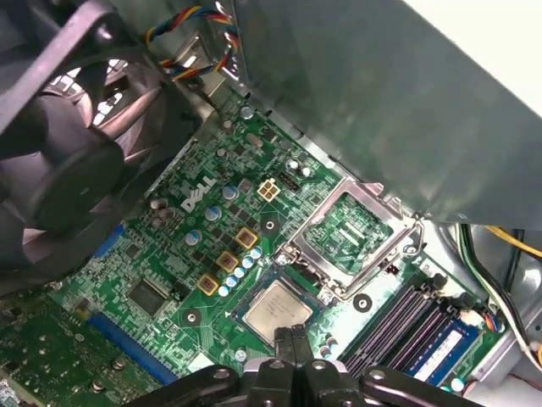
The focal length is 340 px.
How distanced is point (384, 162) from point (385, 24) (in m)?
0.084

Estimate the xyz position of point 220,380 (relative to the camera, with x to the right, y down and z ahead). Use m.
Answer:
(-0.015, 0.051, 0.099)

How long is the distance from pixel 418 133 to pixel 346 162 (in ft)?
0.308

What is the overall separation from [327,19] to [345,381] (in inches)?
4.10

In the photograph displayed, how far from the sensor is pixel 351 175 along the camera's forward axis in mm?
211

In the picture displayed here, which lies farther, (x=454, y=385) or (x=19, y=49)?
(x=454, y=385)

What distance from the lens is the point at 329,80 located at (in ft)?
0.405

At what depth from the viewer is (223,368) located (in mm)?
104

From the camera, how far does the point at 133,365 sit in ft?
0.630

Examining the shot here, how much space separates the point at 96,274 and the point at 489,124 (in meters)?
0.217

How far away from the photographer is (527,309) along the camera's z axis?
0.216 metres

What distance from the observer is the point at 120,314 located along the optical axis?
0.687 ft

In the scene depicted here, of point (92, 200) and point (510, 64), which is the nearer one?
point (510, 64)

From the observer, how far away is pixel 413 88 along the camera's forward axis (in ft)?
0.293

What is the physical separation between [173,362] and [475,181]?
0.638 ft

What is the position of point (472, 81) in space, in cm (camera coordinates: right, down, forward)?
(4.4, -2.7, 7.2)

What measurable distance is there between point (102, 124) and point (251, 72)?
0.092 meters

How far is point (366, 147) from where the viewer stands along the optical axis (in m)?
0.156

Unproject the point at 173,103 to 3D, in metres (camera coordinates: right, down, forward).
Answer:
(-0.038, -0.040, 0.130)

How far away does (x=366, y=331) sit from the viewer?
0.208m

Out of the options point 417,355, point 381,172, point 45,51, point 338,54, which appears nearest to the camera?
point 45,51

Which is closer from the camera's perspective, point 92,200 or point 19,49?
point 19,49

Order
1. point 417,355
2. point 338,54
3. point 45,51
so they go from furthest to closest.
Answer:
1. point 417,355
2. point 338,54
3. point 45,51
